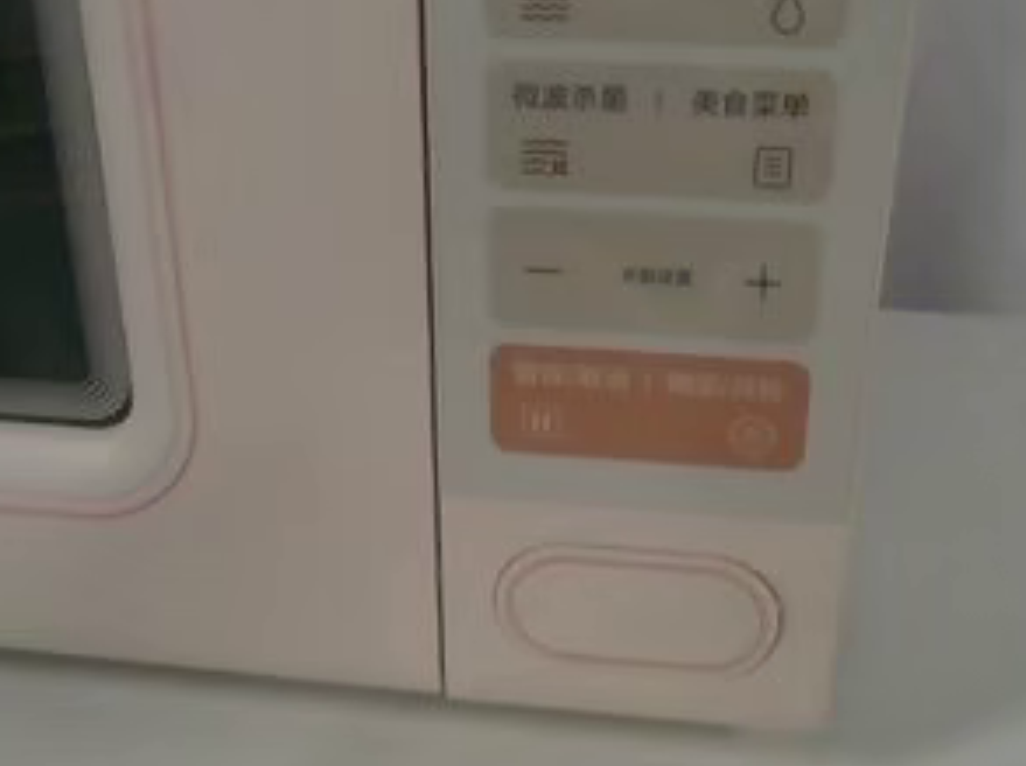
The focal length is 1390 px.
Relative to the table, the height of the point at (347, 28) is 16cm.
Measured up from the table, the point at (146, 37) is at 15cm.
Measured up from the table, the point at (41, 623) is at 2cm.
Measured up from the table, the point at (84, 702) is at 0cm.
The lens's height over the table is 21cm.
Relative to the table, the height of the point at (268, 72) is 15cm.
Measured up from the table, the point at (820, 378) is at 10cm.
